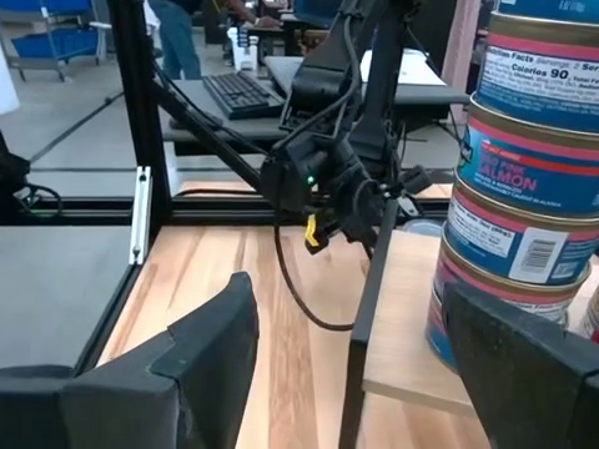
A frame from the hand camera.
distance from the pale pull-tab lid at <549, 187> to point <230, 270>? Round it. 19 inches
What's the z-distance of the pale pull-tab lid at <549, 187> from the camera? Round it. 7 inches
How far is point <487, 319> from where the picture was taken? Round it. 3 inches
Say the depth of point <137, 268>. Round it. 24 inches
Do you think point <111, 354> or point <230, 270> is closer to the camera? Point <111, 354>
Estimate how far from the lens point <579, 50> is. Round it. 6 inches
At what distance from the camera does point <527, 67> appear? Round it. 7 inches
Does point <10, 265> fall at a range of less than 170 inches from the camera? Yes
